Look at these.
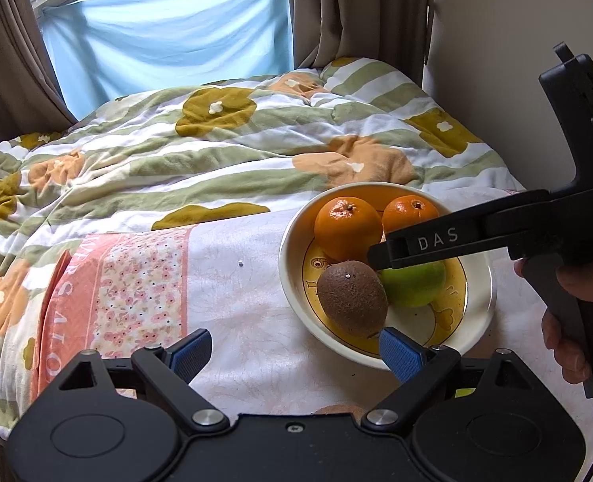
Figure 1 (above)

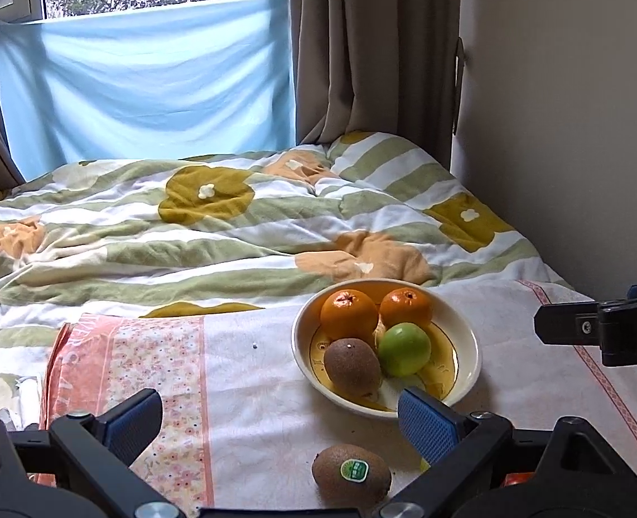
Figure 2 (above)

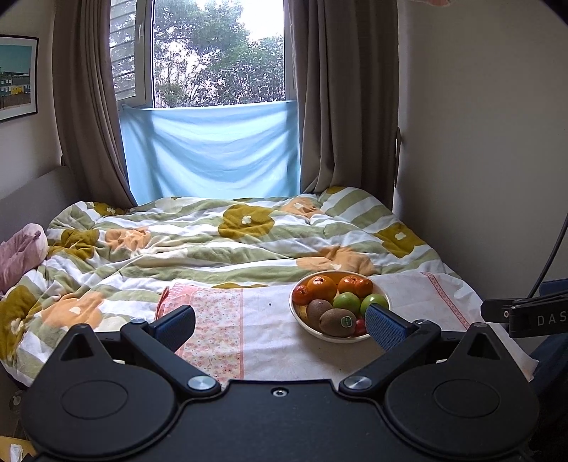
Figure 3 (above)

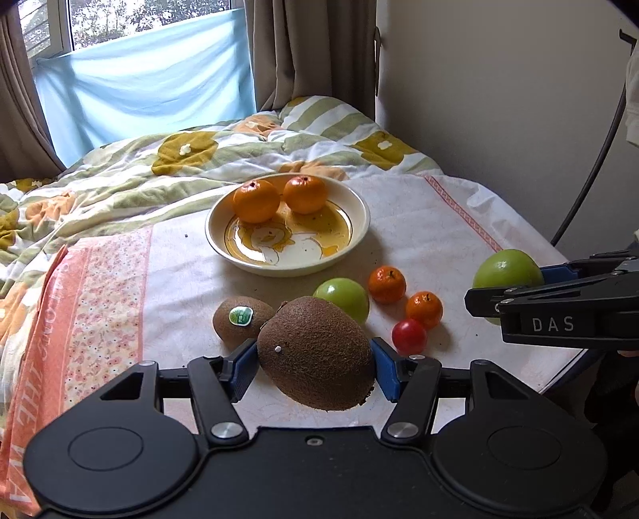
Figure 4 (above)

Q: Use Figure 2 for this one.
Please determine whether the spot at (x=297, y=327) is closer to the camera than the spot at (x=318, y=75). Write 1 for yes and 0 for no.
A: 1
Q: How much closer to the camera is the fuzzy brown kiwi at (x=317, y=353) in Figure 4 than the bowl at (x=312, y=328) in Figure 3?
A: 33.8 centimetres
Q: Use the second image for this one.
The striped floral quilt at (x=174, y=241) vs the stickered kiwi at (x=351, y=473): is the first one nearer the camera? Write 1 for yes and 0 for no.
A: 0
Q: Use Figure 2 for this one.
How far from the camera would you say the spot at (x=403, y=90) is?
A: 143.9 centimetres
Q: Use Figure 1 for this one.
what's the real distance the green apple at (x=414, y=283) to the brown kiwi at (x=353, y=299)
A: 5.5 centimetres
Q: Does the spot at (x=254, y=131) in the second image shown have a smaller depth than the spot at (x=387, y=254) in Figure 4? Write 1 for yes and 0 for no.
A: 0
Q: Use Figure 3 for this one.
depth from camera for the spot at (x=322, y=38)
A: 107.0 centimetres
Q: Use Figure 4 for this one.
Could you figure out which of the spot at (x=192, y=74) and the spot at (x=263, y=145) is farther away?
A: The spot at (x=192, y=74)
